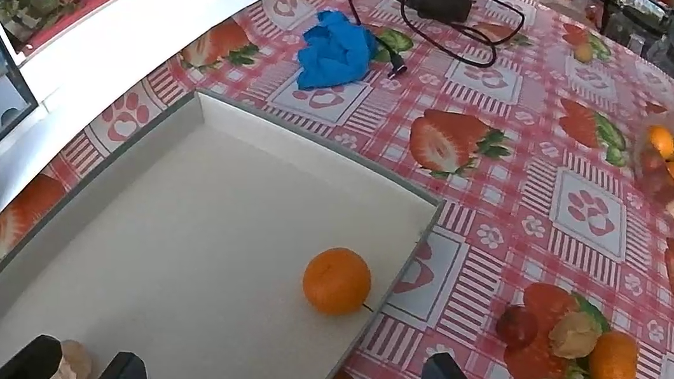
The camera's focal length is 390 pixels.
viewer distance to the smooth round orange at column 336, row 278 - 19.4 cm.
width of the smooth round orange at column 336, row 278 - 3.5 cm.
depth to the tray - 24.4 cm.
